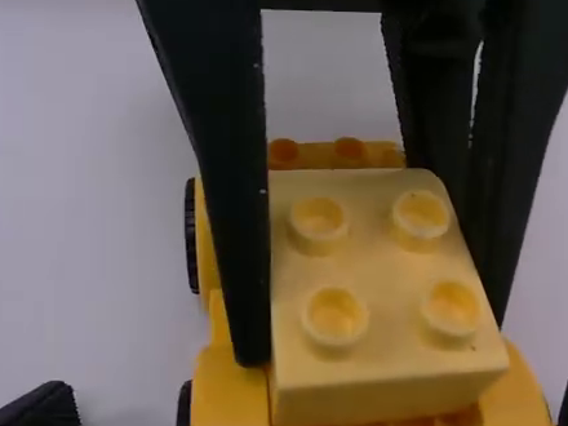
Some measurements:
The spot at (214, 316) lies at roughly 9.3 cm from the camera.
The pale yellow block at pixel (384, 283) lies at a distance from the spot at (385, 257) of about 0.5 cm.
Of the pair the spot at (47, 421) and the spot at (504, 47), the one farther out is the spot at (47, 421).
